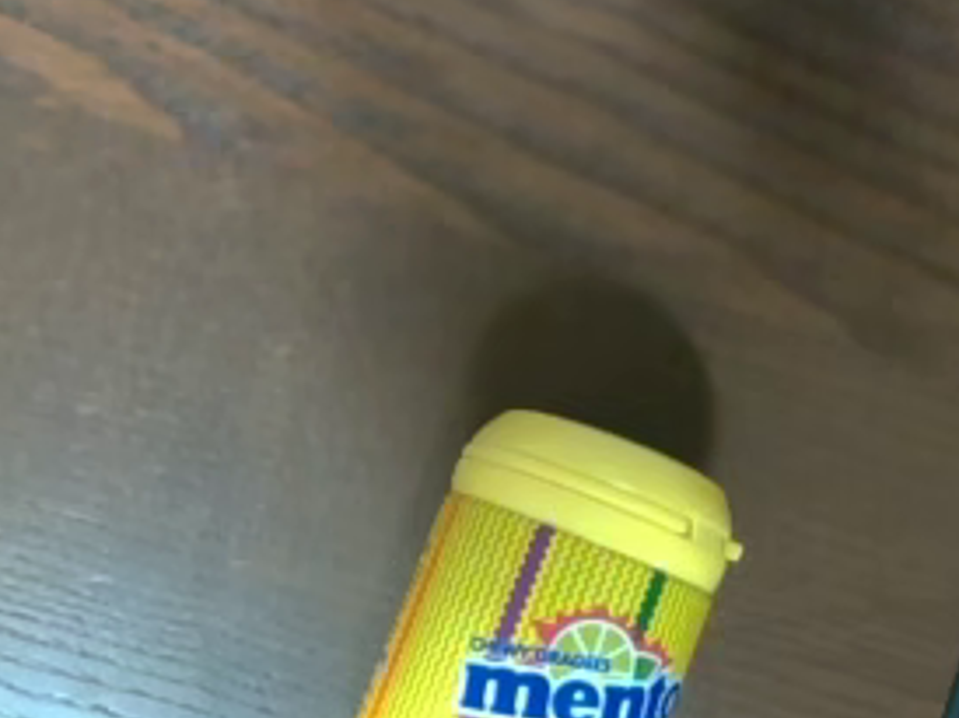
The lid at pixel <565, 474> has a width of 1.8 centimeters.
Tip to tip, the lid at pixel <565, 474> measures about 5.2 centimeters.
